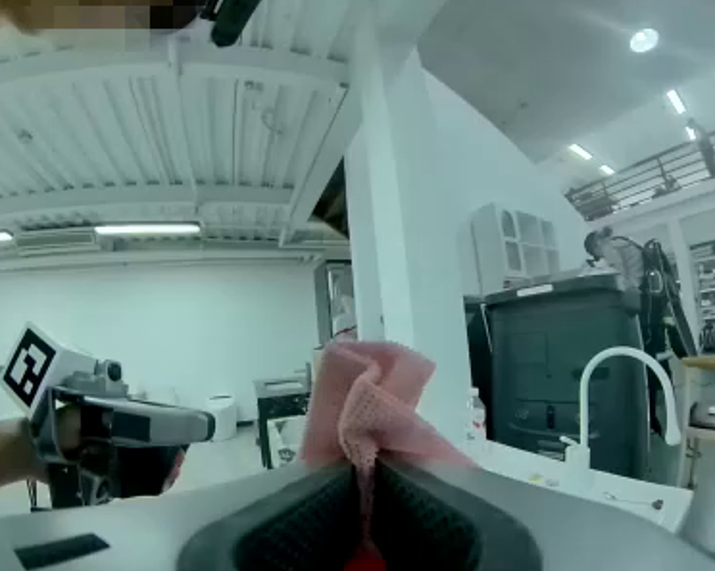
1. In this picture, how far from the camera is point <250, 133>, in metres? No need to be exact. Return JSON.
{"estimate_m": 2.2}
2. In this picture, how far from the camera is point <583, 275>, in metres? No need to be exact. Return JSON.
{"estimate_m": 0.8}
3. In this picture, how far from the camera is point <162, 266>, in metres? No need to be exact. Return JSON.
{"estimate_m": 3.5}
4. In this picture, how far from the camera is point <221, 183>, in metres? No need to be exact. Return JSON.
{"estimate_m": 2.8}
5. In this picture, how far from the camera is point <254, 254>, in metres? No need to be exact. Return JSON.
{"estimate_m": 3.9}
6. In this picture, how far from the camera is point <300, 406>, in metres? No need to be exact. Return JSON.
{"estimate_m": 1.8}
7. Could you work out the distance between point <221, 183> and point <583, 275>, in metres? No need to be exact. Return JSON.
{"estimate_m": 3.1}
